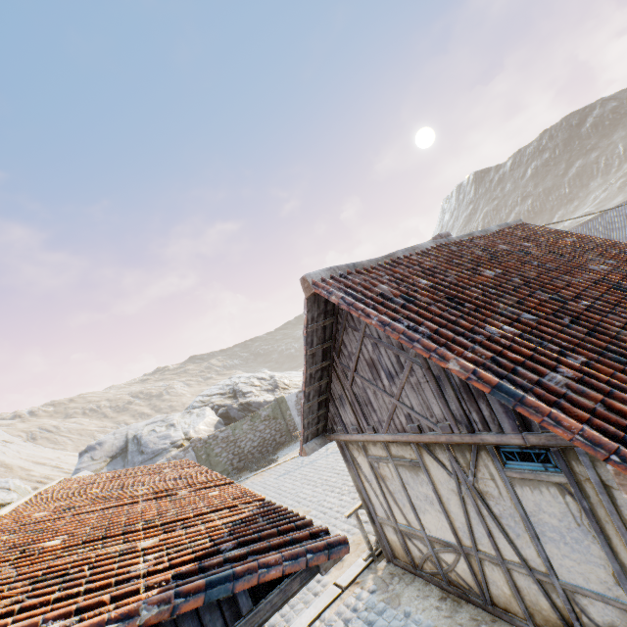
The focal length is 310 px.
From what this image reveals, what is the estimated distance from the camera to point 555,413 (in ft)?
8.61

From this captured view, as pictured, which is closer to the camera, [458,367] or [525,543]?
[458,367]

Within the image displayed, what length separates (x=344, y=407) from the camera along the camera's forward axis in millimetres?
6320

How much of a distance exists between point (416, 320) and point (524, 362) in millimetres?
1204

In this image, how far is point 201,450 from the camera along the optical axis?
20.0 meters

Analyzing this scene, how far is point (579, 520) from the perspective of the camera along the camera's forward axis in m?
3.55

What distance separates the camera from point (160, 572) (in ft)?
9.45

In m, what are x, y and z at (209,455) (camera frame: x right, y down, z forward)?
(-6.70, 9.09, 20.12)

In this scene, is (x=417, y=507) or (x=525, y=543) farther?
(x=417, y=507)

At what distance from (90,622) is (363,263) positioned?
204 inches

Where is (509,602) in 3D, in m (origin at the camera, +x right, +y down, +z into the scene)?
(2.92, 4.29, 4.66)

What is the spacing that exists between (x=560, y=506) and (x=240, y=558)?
12.0ft

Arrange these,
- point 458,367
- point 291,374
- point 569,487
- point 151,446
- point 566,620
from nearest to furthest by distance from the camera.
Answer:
point 458,367
point 569,487
point 566,620
point 151,446
point 291,374

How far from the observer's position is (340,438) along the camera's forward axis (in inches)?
263

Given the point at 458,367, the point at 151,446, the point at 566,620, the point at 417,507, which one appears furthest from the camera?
the point at 151,446

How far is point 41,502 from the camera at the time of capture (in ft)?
23.1

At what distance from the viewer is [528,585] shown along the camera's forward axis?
14.2ft

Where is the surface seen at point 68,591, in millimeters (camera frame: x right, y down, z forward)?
(-2069, 2341, 2643)

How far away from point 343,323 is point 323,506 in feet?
27.7

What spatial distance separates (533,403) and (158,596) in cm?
341

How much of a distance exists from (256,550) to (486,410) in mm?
2990

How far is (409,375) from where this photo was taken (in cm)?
468

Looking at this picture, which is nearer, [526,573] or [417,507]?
[526,573]
